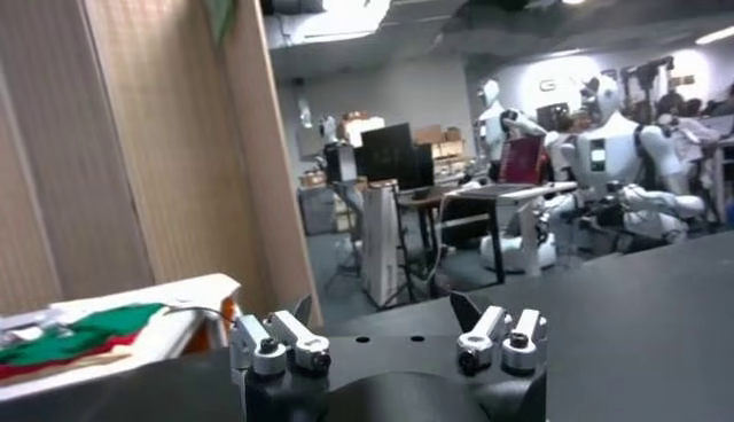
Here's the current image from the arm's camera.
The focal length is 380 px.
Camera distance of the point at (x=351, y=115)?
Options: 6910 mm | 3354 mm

6910 mm

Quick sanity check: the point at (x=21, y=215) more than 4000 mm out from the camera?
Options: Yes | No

No

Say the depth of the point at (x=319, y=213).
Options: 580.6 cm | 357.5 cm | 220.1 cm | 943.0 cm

580.6 cm

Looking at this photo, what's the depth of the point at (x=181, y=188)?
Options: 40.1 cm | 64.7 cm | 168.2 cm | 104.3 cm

168.2 cm

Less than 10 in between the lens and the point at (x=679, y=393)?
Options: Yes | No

No

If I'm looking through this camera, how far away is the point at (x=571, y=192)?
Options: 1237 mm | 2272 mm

2272 mm

